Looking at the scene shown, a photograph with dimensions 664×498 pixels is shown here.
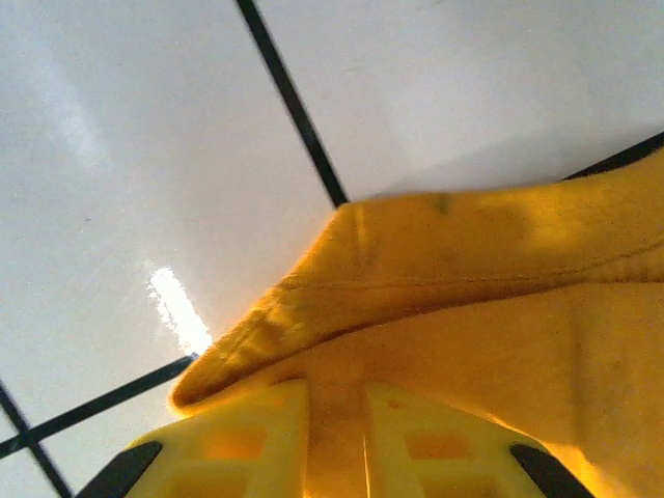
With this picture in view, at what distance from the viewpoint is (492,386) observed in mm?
93

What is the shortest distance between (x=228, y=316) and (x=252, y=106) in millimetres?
51

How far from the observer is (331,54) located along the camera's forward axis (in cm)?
9.3

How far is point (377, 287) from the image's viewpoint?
0.304ft

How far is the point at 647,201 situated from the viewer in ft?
0.30

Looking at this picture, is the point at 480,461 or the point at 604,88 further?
the point at 604,88

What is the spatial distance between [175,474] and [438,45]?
9.8 cm

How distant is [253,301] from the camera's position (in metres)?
0.10

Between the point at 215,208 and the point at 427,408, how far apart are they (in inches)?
2.53

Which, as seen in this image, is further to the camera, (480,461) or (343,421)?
(343,421)

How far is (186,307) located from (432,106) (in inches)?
3.01

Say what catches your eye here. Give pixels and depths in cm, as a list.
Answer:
- orange cloth (498,260): 9.3 cm

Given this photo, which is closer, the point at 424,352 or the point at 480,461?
the point at 480,461

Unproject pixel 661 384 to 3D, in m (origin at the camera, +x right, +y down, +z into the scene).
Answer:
(0.078, 0.031, 0.095)

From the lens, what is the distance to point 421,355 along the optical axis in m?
0.09

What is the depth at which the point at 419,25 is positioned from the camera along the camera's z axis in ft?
0.30

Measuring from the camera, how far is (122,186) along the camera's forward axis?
97mm

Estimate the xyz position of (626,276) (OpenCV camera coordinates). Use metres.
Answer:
(0.069, 0.006, 0.094)
